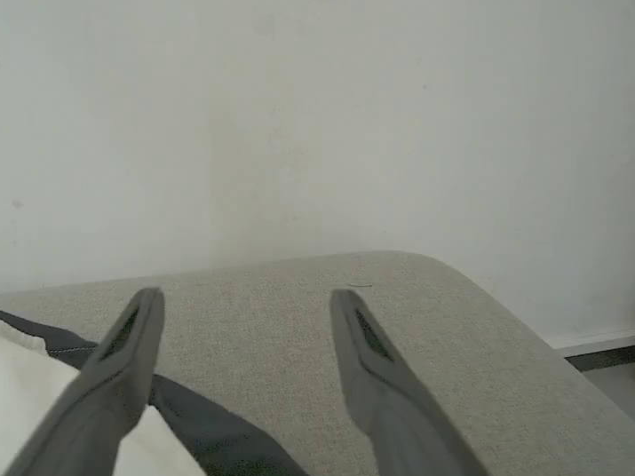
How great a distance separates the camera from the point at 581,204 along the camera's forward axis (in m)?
0.643

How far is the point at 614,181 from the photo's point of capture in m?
0.639

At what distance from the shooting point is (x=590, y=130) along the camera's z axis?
591 millimetres

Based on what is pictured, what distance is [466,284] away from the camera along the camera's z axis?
1.374 ft

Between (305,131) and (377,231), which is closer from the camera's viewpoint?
(305,131)

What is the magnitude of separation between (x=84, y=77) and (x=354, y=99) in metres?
0.283

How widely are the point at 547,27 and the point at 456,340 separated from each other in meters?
0.383

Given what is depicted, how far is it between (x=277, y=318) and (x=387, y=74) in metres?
0.302

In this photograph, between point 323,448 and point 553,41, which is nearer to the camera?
point 323,448

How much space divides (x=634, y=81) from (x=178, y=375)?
620 millimetres

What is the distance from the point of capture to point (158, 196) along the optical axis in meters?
0.483

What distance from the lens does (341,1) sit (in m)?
0.443

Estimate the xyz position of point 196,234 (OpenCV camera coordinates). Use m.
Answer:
(-0.147, -0.005, 0.516)

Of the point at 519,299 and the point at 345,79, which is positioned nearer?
the point at 345,79

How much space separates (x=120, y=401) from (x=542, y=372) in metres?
0.305

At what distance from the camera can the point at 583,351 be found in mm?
777

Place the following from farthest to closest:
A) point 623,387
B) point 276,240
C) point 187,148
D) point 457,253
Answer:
1. point 623,387
2. point 457,253
3. point 276,240
4. point 187,148

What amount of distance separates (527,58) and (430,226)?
21.6 cm

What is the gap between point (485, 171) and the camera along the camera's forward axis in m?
0.579

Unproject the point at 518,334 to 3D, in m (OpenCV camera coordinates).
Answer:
(0.148, 0.073, 0.352)

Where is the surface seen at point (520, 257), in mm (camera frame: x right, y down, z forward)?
(280, 28, 660)

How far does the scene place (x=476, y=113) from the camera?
0.539 m

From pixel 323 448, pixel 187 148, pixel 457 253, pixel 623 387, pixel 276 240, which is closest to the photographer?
pixel 323 448
